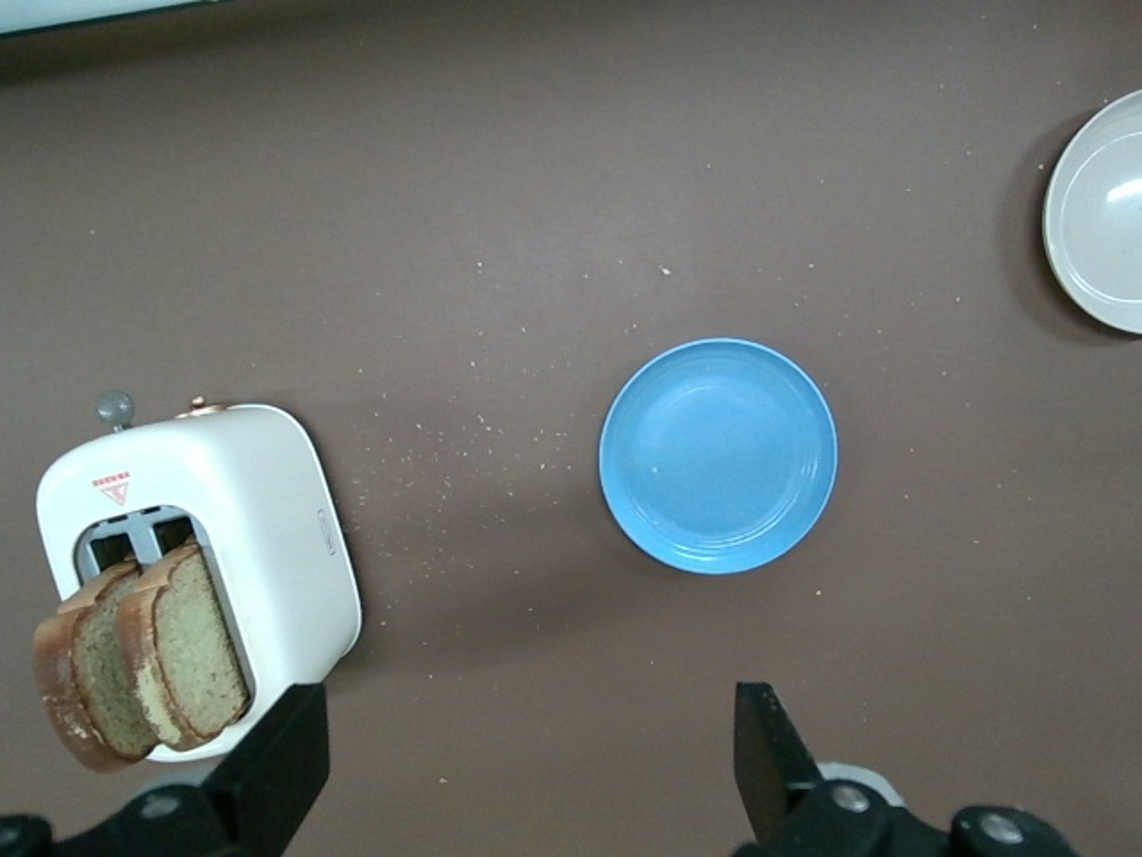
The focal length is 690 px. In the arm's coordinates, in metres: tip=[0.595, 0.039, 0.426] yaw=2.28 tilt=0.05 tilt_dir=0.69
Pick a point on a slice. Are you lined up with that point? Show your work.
Slice: at (188, 686)
Going straight down, the gripper lands at: (565, 439)
Error right in the image ≈ -0.212 m
Error up in the image ≈ -0.106 m
Image right, in the arm's axes = (cos(yaw), sin(yaw)) = (cos(2.28), sin(2.28)) = (-0.651, 0.759)
Image up, in the arm's axes = (-sin(yaw), cos(yaw)) = (-0.759, -0.651)
Move = error right * image right + error up * image up = -0.212 * (-0.651, 0.759) + (-0.106) * (-0.759, -0.651) = (0.218, -0.092) m
New position = tip + move = (0.595, 0.039) + (0.218, -0.092) = (0.813, -0.053) m
Length of the move = sqrt(0.218^2 + (-0.092)^2) = 0.237 m
Lined up (within 0.02 m)? 0.237 >= 0.02, so no
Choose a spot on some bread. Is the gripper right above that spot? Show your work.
Bread: at (97, 718)
Going straight down, the gripper lands at: (565, 439)
Error right in the image ≈ -0.256 m
Error up in the image ≈ -0.117 m
Image right, in the arm's axes = (cos(yaw), sin(yaw)) = (cos(2.28), sin(2.28)) = (-0.651, 0.759)
Image up, in the arm's axes = (-sin(yaw), cos(yaw)) = (-0.759, -0.651)
Move = error right * image right + error up * image up = -0.256 * (-0.651, 0.759) + (-0.117) * (-0.759, -0.651) = (0.255, -0.118) m
New position = tip + move = (0.595, 0.039) + (0.255, -0.118) = (0.850, -0.079) m
Length of the move = sqrt(0.255^2 + (-0.118)^2) = 0.281 m
Lined up (within 0.02 m)? 0.281 >= 0.02, so no
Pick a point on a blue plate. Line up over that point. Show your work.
Blue plate: at (719, 432)
Going straight down, the gripper lands at: (565, 439)
Error right in the image ≈ 0.131 m
Error up in the image ≈ 0.004 m
Image right, in the arm's axes = (cos(yaw), sin(yaw)) = (cos(2.28), sin(2.28)) = (-0.651, 0.759)
Image up, in the arm's axes = (-sin(yaw), cos(yaw)) = (-0.759, -0.651)
Move = error right * image right + error up * image up = 0.131 * (-0.651, 0.759) + 0.004 * (-0.759, -0.651) = (-0.088, 0.097) m
New position = tip + move = (0.595, 0.039) + (-0.088, 0.097) = (0.507, 0.136) m
Length of the move = sqrt((-0.088)^2 + 0.097^2) = 0.131 m
Lined up already (within 0.02 m)? 0.131 >= 0.02, so no
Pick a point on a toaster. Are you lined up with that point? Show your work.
Toaster: at (220, 474)
Going straight down, the gripper lands at: (565, 439)
Error right in the image ≈ -0.217 m
Error up in the image ≈ 0.004 m
Image right, in the arm's axes = (cos(yaw), sin(yaw)) = (cos(2.28), sin(2.28)) = (-0.651, 0.759)
Image up, in the arm's axes = (-sin(yaw), cos(yaw)) = (-0.759, -0.651)
Move = error right * image right + error up * image up = -0.217 * (-0.651, 0.759) + 0.004 * (-0.759, -0.651) = (0.138, -0.167) m
New position = tip + move = (0.595, 0.039) + (0.138, -0.167) = (0.733, -0.128) m
Length of the move = sqrt(0.138^2 + (-0.167)^2) = 0.217 m
Lined up (within 0.02 m)? 0.217 >= 0.02, so no
